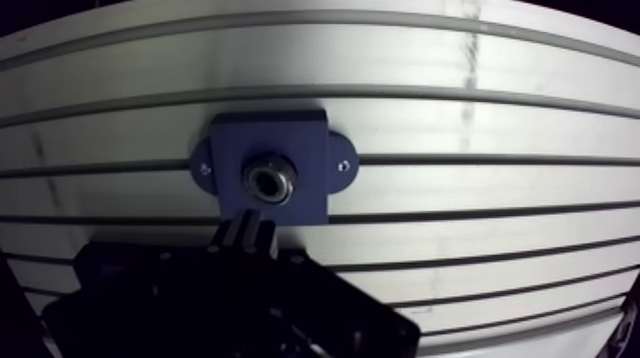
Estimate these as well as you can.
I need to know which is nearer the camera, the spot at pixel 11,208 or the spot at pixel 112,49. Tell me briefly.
The spot at pixel 112,49, it seems.
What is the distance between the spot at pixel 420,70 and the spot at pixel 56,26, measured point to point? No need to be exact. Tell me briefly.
I get 269mm.
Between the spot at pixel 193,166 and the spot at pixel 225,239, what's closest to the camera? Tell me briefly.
The spot at pixel 225,239 is nearer the lens.
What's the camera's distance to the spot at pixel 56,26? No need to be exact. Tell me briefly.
It's roughly 201mm from the lens.
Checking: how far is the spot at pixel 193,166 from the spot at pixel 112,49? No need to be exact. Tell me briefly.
105mm or so.
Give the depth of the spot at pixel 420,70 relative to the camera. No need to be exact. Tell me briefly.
About 230mm from the camera.
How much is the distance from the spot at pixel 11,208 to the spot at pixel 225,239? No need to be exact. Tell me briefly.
Roughly 292mm.
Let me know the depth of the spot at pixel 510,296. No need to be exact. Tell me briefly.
It's about 337mm away.
